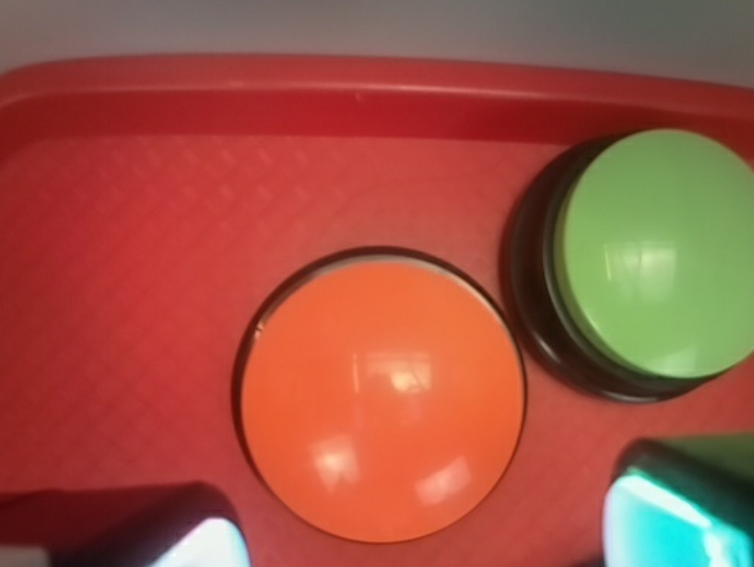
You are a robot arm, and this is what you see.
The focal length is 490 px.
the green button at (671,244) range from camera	12.8 centimeters
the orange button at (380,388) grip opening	7.0 centimeters
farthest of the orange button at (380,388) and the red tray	the red tray
